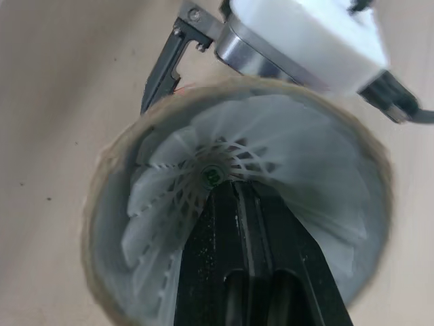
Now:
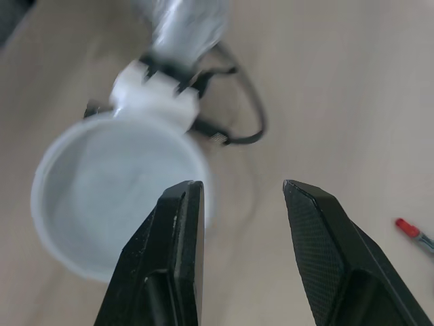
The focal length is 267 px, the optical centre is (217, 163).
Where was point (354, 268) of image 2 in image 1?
on the gripper
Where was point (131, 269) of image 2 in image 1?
on the gripper
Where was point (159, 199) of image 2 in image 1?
on the gripper
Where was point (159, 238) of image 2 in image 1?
on the gripper
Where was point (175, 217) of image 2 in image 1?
on the gripper
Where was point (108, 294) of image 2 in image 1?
on the gripper
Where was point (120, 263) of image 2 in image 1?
on the gripper
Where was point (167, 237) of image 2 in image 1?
on the gripper
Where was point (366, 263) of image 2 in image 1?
on the gripper
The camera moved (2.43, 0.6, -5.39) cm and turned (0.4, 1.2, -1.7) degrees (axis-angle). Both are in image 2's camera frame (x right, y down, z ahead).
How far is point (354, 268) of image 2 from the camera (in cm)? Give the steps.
In image 1: it moves with the camera, so can't triangulate
Estimated depth ≈ 5.8 cm
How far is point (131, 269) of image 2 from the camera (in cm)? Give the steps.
In image 1: it moves with the camera, so can't triangulate
Estimated depth ≈ 6.0 cm
